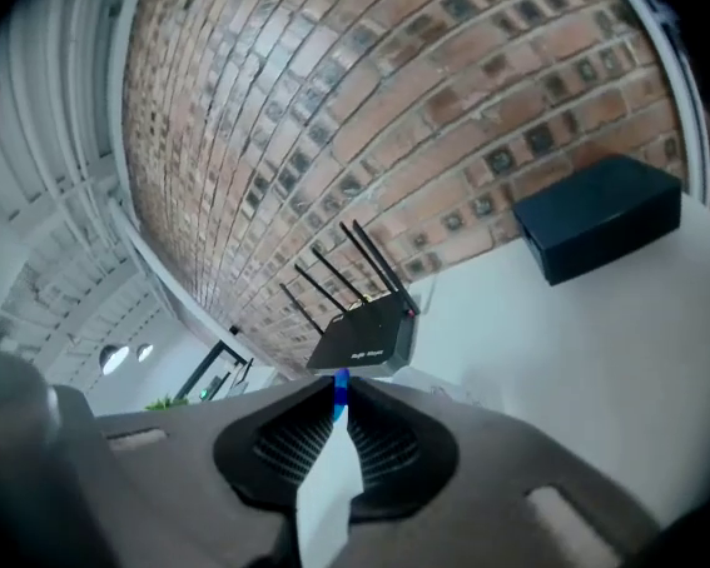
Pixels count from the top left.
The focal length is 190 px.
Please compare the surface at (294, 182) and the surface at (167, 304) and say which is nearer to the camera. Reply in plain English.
Closer: the surface at (294, 182)
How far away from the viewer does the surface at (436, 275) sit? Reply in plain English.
0.417 m from the camera.
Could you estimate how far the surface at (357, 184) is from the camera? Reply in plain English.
Looks like 0.360 m.
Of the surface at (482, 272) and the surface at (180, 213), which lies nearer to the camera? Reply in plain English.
The surface at (482, 272), I think.
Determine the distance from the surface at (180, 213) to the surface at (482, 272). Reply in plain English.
~1.189 m
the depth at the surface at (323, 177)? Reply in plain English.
I'd estimate 0.372 m.
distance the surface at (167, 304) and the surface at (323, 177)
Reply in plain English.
They're about 5.159 m apart.
